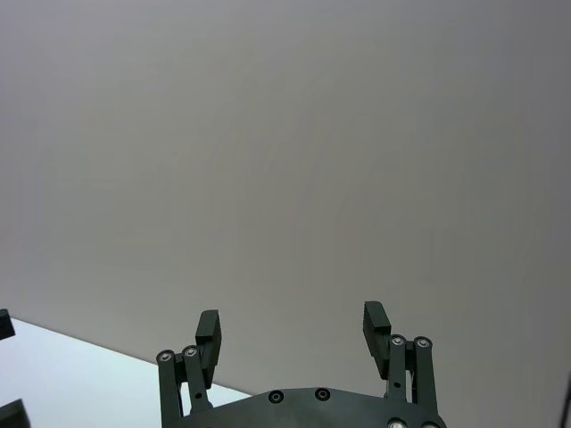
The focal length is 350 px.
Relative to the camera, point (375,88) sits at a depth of 289 mm.
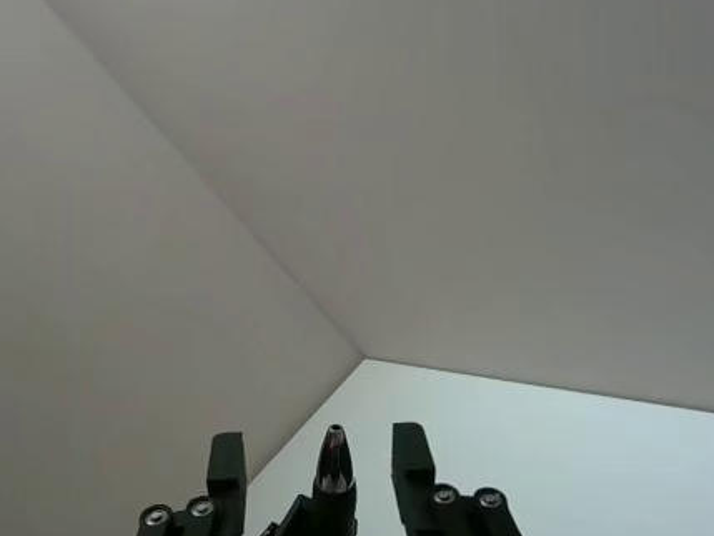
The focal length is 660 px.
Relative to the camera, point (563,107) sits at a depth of 334 mm.
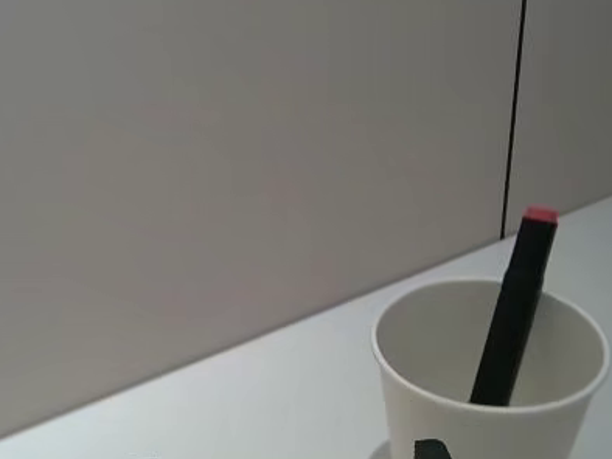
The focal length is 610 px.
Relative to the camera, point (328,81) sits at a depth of 401 mm.
